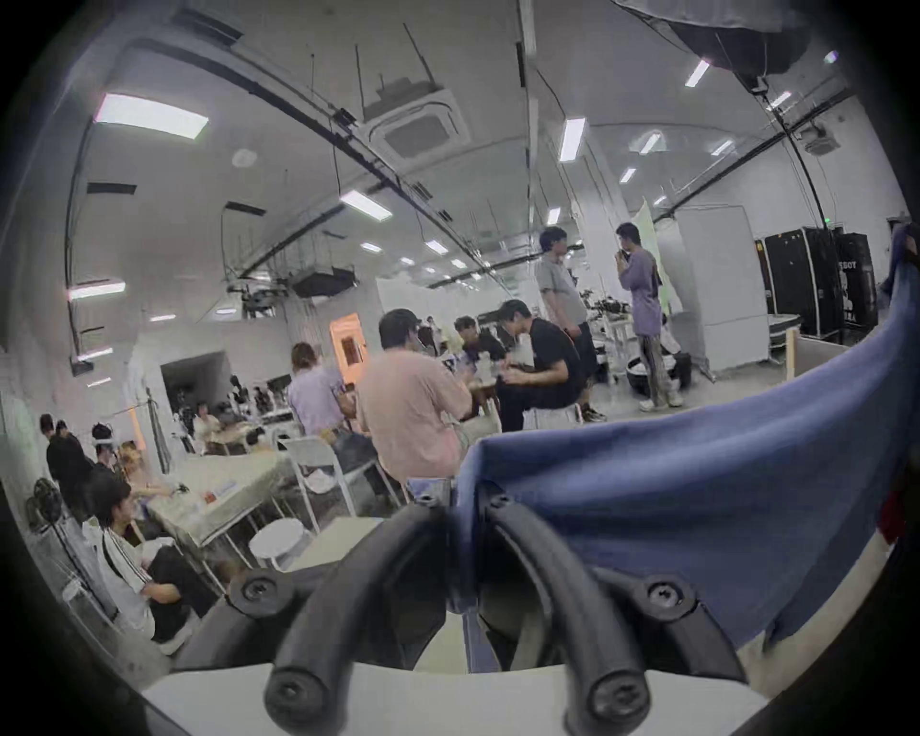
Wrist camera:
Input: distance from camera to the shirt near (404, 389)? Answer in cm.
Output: 122.8 cm
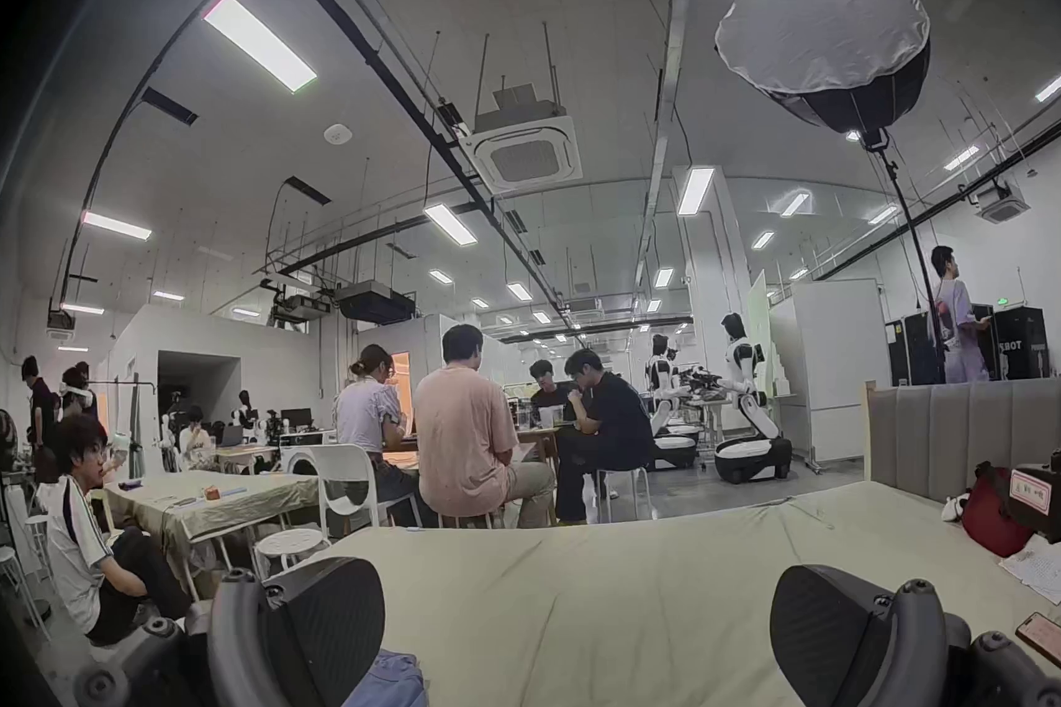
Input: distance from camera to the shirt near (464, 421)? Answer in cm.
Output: 151.6 cm
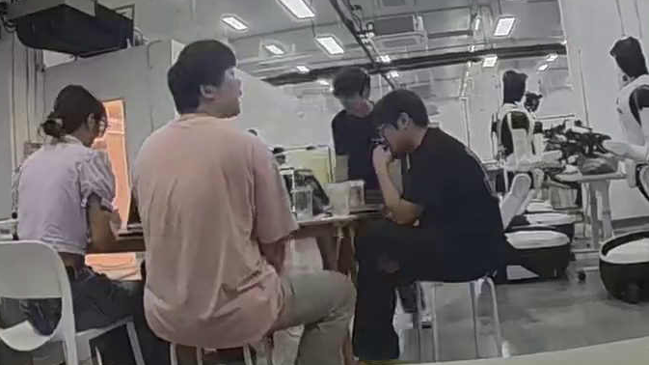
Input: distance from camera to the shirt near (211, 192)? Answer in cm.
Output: 152.5 cm
